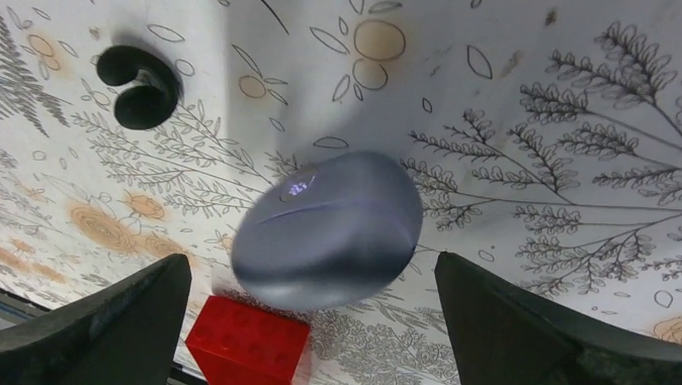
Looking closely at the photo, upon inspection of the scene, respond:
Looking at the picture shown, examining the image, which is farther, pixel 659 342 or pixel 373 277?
pixel 373 277

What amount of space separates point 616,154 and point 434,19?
0.189 ft

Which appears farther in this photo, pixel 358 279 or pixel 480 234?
pixel 480 234

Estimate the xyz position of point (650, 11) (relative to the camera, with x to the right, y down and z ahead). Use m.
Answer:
(0.059, -0.035, 0.088)

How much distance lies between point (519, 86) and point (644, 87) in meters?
0.03

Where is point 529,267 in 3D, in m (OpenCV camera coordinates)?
(0.066, 0.026, 0.156)

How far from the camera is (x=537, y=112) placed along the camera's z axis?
111 mm

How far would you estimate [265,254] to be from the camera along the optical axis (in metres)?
0.12

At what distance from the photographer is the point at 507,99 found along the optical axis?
111mm

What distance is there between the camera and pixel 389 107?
122 mm

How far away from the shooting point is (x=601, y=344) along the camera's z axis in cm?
7.0

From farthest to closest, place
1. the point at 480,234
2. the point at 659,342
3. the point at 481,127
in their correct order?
the point at 480,234
the point at 481,127
the point at 659,342

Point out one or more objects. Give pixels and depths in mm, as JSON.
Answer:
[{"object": "grey-blue rounded charging case", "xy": [327, 230], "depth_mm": 114}]

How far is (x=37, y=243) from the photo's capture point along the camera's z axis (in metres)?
0.29

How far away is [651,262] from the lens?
137 mm

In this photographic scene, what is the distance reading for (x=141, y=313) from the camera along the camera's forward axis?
0.10 m

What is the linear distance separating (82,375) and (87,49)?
107mm
